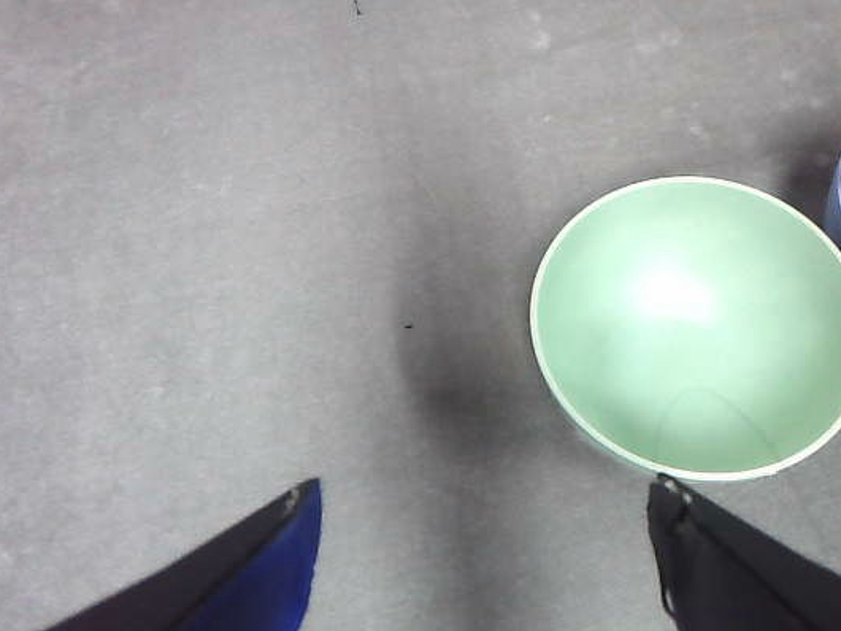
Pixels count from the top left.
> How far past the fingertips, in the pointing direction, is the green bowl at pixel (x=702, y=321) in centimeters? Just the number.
26.2
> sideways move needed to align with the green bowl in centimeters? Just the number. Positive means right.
11.8
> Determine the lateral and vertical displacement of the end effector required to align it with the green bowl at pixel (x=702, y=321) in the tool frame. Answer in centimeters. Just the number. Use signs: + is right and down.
11.8, 4.9
